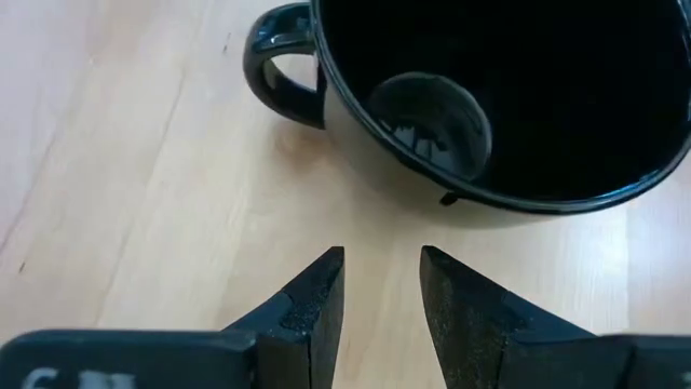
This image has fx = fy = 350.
- What's farther from the viewpoint: the surface at (50, 364) or the surface at (220, 268)? Reply in plain English.
- The surface at (220, 268) sits farther back.
- Estimate the distance from the camera to the surface at (243, 291). Reply in plain English.
- That's 15.2 centimeters.
- how far away is the surface at (506, 283) from the camera in this shot
Reply in plain English.
- 16.6 centimeters.
- Estimate the camera's range to the surface at (69, 122). Reply in plain English.
- The depth is 16.0 centimeters.
- So is the surface at (157, 119) further from the camera than 7.7 centimeters, would you say? (Y/N)
- Y
- what is distance of the surface at (631, 310) to the camera
Reply in plain English.
- Roughly 17.1 centimeters.
